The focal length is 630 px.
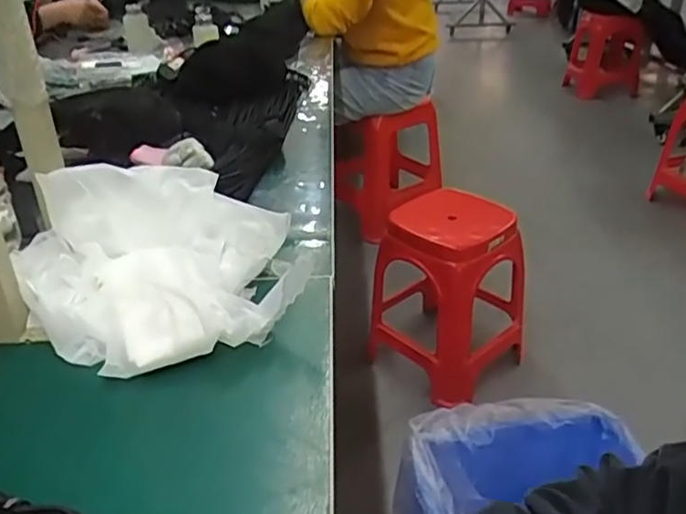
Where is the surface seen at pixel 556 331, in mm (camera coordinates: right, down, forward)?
(622, 216, 1828)

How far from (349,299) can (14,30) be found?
150.8 cm

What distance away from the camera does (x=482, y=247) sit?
1.465 m

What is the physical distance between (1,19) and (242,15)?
1483 millimetres

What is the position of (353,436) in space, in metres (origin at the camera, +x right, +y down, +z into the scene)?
(0.025, 0.428, 1.499)

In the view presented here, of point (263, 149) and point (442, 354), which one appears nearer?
point (263, 149)

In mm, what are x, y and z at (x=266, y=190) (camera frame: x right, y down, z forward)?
(-114, -99, 944)

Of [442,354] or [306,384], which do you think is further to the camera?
[442,354]

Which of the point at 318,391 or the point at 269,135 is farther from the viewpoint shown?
the point at 269,135

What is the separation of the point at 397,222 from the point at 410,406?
0.461m

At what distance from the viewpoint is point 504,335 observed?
1.668 meters

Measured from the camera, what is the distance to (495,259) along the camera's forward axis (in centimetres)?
153.5

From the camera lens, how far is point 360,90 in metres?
1.967

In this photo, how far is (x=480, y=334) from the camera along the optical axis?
1801mm

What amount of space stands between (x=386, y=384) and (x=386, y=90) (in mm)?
918

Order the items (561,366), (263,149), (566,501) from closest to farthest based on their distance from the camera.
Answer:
(566,501), (263,149), (561,366)

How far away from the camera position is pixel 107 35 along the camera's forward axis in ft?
5.945

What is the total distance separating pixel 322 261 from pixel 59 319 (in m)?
0.291

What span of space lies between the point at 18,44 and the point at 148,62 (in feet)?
3.019

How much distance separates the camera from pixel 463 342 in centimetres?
155.0

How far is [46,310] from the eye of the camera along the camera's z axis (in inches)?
24.60

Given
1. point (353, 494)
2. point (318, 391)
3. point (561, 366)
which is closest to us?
point (318, 391)

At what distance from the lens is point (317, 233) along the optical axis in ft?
2.699
